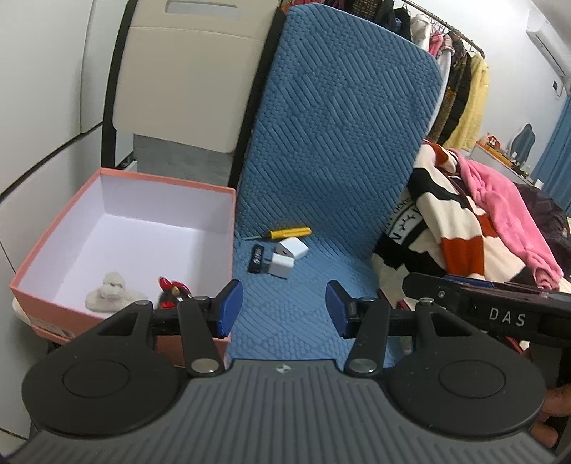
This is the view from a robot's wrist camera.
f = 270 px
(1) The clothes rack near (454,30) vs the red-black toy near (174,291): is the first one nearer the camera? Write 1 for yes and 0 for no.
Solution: 0
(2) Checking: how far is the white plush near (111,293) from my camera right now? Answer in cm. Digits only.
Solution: 35.0
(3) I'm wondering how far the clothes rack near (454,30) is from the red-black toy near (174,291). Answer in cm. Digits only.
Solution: 215.7
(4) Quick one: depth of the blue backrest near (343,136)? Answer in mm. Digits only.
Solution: 521
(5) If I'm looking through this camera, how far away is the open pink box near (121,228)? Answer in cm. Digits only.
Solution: 52.8
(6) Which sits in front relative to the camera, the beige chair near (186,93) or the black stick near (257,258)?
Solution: beige chair
